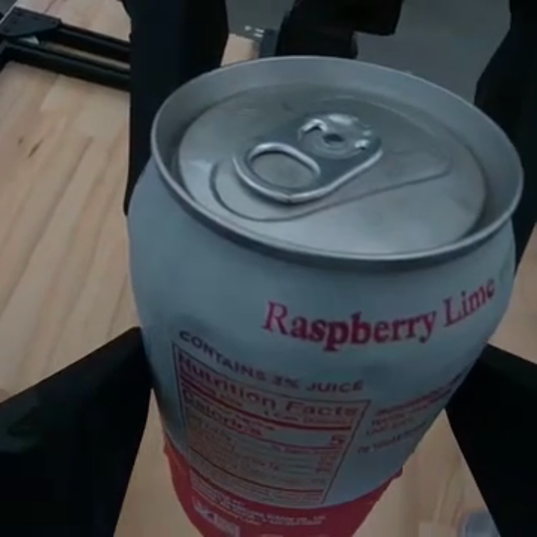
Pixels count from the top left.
Question: What's the distance from the claw tips to the can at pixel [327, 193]?
(A) 1.0 inches
(B) 2.1 inches
Answer: (B)

